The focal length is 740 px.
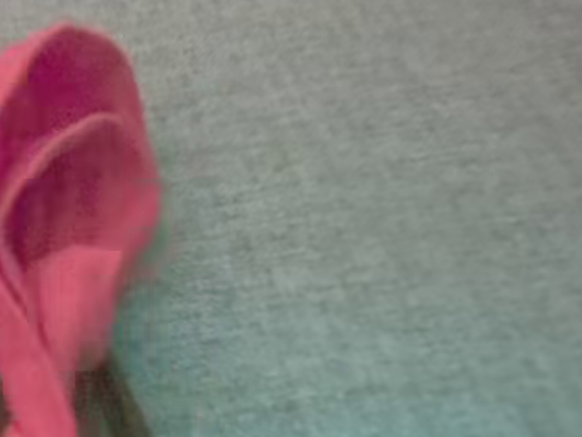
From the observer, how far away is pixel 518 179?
0.406 feet

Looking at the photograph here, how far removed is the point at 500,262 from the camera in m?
0.115

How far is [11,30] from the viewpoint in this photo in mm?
127

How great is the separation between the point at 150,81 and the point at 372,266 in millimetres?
46

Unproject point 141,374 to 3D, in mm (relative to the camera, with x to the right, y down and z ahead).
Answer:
(-18, 20, 95)

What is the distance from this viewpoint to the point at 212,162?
0.117 m

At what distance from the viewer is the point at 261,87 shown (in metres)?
0.127

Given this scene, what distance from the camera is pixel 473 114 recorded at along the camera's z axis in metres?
0.130

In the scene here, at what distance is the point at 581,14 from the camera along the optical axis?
0.483ft

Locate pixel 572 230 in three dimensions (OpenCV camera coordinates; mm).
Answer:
(37, 2, 120)

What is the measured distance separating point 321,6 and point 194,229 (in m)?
0.052

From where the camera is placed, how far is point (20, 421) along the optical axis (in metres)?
0.076

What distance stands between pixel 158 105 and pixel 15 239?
1.51 inches

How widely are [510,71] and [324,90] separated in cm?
2.9

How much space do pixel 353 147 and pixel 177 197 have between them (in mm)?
28

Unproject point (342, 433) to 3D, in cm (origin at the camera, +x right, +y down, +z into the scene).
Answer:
(0.6, 2.6, 9.6)

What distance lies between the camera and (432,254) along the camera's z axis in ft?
0.373
